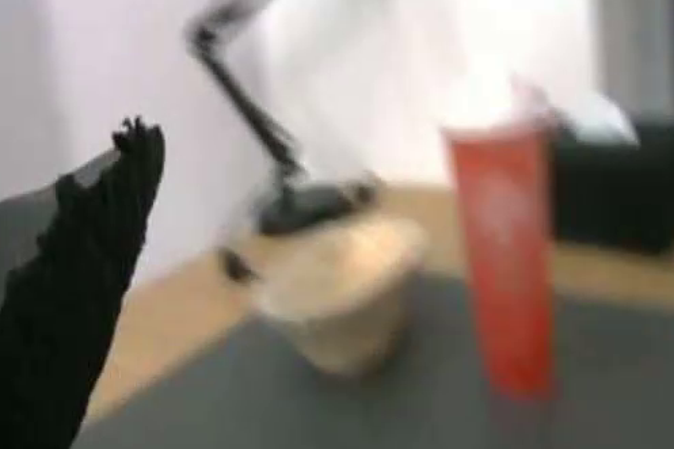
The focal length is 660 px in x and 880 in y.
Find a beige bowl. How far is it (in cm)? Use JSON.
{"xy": [328, 328], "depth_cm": 57.6}
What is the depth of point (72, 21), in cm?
122.2
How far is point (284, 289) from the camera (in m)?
0.65
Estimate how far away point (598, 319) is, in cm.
62.6
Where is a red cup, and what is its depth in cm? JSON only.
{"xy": [501, 162], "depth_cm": 49.6}
